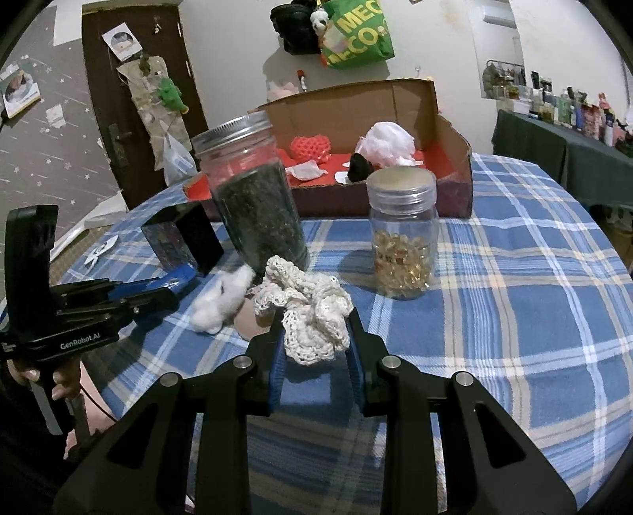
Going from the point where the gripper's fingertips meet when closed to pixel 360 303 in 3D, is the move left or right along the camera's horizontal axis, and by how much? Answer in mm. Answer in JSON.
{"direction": "right", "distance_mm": 30}

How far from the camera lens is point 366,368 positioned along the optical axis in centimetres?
7.5

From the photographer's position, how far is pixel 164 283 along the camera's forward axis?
188mm

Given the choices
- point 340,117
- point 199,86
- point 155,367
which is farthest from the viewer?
point 199,86

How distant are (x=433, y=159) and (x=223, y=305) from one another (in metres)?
0.351

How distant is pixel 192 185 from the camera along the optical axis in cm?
31.2

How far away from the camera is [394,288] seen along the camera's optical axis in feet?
0.500

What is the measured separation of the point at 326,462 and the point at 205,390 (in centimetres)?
6.8

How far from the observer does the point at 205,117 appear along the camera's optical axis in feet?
4.759

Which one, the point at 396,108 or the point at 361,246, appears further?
the point at 396,108

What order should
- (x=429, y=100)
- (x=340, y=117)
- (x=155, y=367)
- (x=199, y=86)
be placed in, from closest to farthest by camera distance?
1. (x=155, y=367)
2. (x=429, y=100)
3. (x=340, y=117)
4. (x=199, y=86)

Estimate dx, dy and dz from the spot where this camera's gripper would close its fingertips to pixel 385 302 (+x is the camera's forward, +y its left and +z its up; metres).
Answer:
(0.026, -0.046, 0.003)

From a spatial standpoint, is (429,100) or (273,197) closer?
(273,197)

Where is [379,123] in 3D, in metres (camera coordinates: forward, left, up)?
(0.334, -0.102, 0.201)

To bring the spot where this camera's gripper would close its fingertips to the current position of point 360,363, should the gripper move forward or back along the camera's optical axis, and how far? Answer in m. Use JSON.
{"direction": "back", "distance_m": 0.051}

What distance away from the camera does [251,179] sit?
0.480 feet

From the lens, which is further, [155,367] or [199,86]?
[199,86]

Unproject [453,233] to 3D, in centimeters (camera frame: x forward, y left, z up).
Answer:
(19.3, -12.4, 1.7)

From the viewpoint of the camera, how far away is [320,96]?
40.1 cm

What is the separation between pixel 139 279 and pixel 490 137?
1496 mm

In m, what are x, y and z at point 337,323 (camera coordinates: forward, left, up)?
(0.097, -0.009, -0.029)

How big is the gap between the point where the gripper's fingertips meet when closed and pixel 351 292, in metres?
0.049

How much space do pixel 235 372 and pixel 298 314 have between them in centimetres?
4.5

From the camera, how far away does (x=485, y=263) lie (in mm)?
155

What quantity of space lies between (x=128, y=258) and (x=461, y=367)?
0.433 m

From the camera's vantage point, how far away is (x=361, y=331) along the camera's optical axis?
96mm

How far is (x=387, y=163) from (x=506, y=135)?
3.320ft
